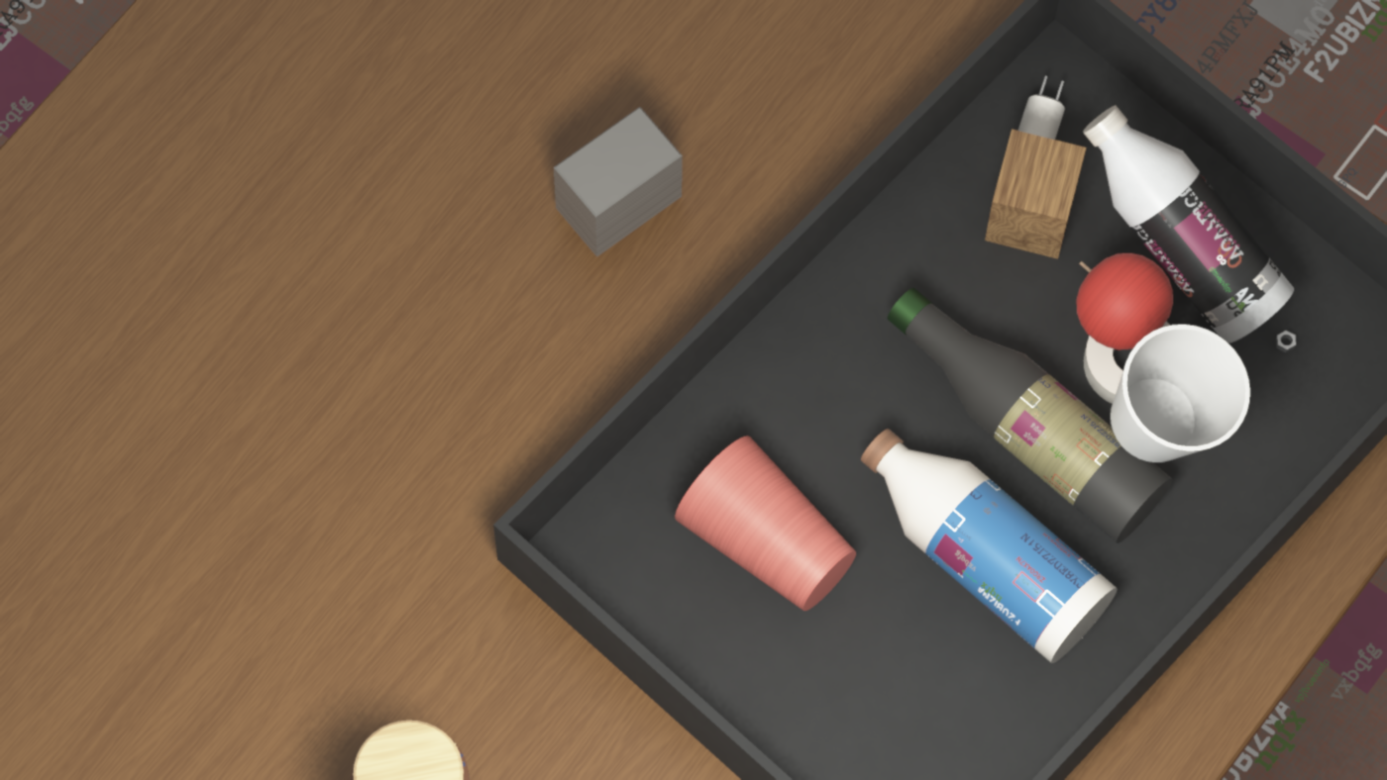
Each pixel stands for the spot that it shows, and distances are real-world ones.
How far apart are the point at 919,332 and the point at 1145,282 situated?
16.5 centimetres

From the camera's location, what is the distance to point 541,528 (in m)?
2.842

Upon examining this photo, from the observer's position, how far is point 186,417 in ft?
9.432

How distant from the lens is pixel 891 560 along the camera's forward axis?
2837 mm

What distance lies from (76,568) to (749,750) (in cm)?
50.4

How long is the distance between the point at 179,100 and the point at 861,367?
1.791 feet

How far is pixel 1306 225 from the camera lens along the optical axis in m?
2.935

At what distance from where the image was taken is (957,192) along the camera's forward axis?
2.942 metres

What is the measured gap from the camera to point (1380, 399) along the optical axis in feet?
9.465

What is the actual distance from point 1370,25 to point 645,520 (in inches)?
52.22

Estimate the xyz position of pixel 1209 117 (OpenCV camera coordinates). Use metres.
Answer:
(0.377, -0.200, 2.922)

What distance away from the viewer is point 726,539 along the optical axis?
278.4cm

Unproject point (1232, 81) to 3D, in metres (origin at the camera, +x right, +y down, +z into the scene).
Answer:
(0.521, -0.298, 3.862)

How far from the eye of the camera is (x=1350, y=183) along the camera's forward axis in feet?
12.545
